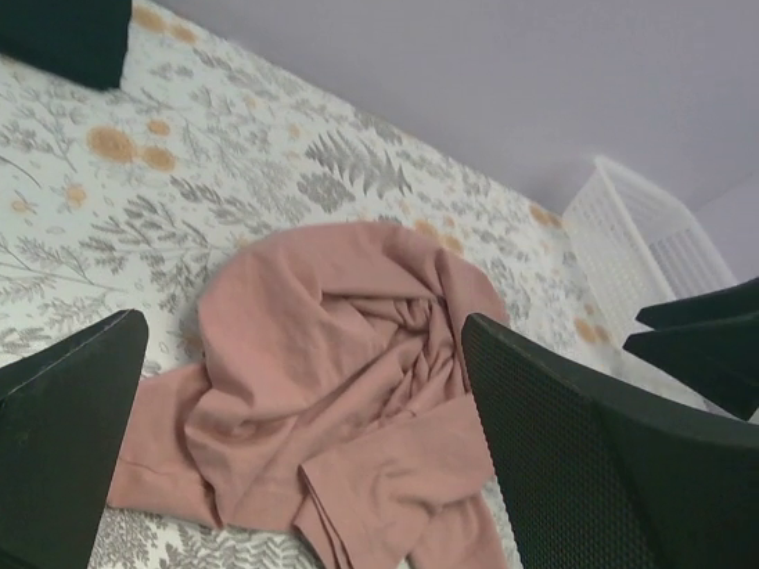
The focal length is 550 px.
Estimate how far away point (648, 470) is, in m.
0.07
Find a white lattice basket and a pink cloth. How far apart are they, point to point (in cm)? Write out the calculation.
White lattice basket: pixel (643, 249), depth ≈ 68.5 cm
Pink cloth: pixel (326, 420), depth ≈ 38.0 cm
Difference across the image ≈ 43.4 cm
Depth difference = 68.5 - 38.0 = 30.5 cm
Total distance = √(difference across the image² + depth difference²) = √(43.4² + 30.5²) = 53.0 cm
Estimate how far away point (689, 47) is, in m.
0.69
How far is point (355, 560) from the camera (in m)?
0.34
